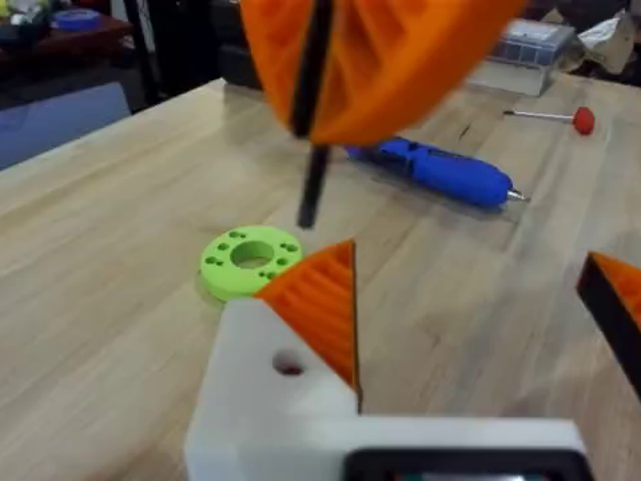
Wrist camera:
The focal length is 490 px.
Q1. Distance from camera: which is greater, the red-handled thin metal rod at x=584, y=120 or the spot at x=290, y=461?
A1. red-handled thin metal rod at x=584, y=120

Q2. If I'm looking through this camera, how far away is the spot at x=294, y=291, in inches? Number only.
A2. 6.6

Q3. The spot at x=18, y=370 vs the spot at x=426, y=56, which is nearer the lens?
A3. spot at x=426, y=56

